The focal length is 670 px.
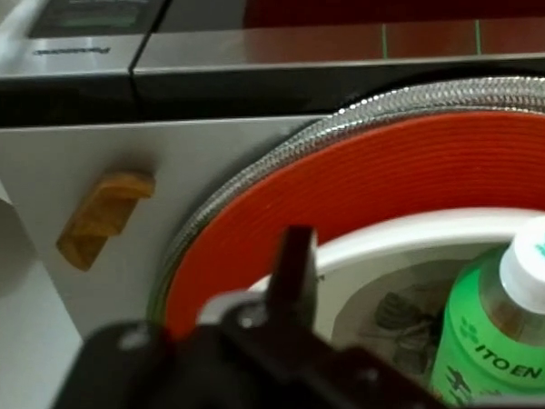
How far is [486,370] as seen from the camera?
272 millimetres

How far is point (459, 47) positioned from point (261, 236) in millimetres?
146

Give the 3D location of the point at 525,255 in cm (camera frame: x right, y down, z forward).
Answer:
(9.2, 1.9, 23.4)

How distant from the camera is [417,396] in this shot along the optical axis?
0.288 ft

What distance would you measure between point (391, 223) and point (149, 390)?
211 millimetres

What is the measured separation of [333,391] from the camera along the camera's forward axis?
90mm

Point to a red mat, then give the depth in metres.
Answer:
(478, 154), 0.318 metres

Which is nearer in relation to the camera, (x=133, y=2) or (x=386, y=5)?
(x=386, y=5)

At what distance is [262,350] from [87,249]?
296mm

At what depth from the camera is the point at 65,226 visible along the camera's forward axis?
0.382m

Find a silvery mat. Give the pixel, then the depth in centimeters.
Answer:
[515, 89], 30.3 centimeters

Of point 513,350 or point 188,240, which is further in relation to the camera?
point 188,240

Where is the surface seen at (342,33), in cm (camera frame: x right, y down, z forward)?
(3.6, -8.8, 33.9)

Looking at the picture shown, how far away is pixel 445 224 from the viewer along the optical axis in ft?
0.892

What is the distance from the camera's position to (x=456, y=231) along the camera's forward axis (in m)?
0.268

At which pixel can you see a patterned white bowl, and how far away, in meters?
(424, 227), 0.274 meters

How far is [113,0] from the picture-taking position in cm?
40.2

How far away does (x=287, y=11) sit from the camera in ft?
1.200

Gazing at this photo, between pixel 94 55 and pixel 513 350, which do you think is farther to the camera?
pixel 94 55

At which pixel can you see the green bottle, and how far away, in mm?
[519,328], 255 mm

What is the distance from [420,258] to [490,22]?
133mm
